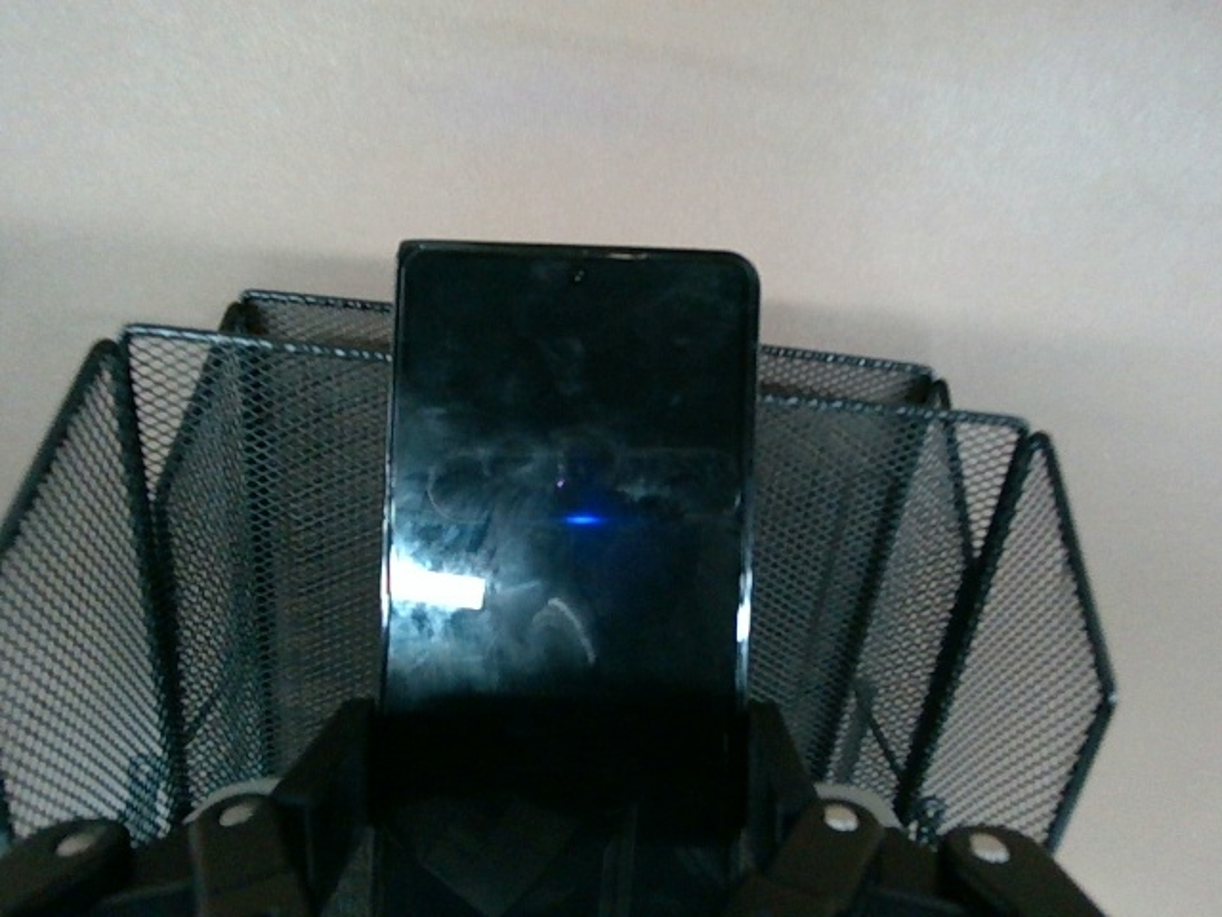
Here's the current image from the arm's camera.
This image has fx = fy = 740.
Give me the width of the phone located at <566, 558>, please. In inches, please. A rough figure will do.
around 3 inches

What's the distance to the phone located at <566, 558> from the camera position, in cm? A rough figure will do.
around 15 centimeters

